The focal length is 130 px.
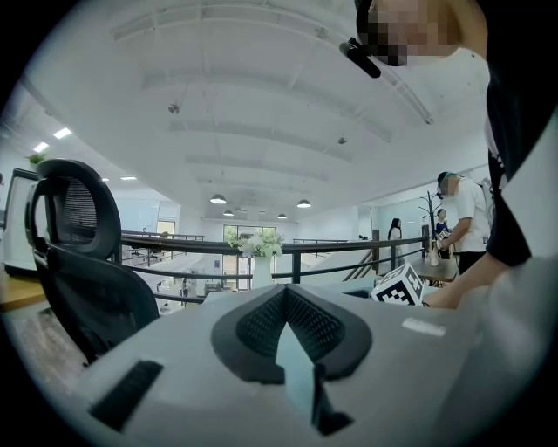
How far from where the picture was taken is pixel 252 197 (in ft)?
19.918

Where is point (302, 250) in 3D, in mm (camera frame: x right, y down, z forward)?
(147, 224, 984)

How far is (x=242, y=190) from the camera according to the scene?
5.645 metres

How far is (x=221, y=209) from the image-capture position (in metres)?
6.140

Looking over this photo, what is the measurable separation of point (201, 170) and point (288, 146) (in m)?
3.149

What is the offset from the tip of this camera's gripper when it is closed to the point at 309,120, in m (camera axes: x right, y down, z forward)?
(0.594, -2.372, 2.450)

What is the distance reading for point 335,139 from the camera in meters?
3.092

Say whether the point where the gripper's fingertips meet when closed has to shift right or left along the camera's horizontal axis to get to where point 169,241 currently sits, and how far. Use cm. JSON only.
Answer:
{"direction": "left", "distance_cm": 75.1}

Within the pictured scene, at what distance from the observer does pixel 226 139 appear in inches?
120.73

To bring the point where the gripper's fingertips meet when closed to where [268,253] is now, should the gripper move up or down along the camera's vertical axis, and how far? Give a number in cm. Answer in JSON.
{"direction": "down", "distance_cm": 7.1}

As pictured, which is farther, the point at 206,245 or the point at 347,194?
the point at 347,194

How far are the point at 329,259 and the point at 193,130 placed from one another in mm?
4519

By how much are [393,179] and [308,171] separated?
2.855 m

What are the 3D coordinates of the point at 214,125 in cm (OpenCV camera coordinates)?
(-167.5, -233.0, 257.1)

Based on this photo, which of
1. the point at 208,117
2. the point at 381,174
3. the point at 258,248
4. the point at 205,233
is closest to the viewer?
the point at 258,248

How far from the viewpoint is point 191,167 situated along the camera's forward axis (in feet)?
12.638

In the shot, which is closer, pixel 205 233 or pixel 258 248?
pixel 258 248

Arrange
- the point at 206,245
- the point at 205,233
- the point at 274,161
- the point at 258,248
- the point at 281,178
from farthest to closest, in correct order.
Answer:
1. the point at 205,233
2. the point at 281,178
3. the point at 274,161
4. the point at 206,245
5. the point at 258,248

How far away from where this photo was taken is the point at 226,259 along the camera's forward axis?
689.8cm

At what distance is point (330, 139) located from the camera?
3.129 meters

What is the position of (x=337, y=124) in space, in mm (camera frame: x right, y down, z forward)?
(1304, -2292, 2577)

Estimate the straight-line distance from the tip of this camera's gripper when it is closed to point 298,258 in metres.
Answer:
0.918

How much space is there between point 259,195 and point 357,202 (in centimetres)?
412.3

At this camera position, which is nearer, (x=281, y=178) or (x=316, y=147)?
(x=316, y=147)

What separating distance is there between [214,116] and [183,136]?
3.702 ft

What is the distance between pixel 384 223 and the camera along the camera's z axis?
4.503 m

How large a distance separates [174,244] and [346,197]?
4735mm
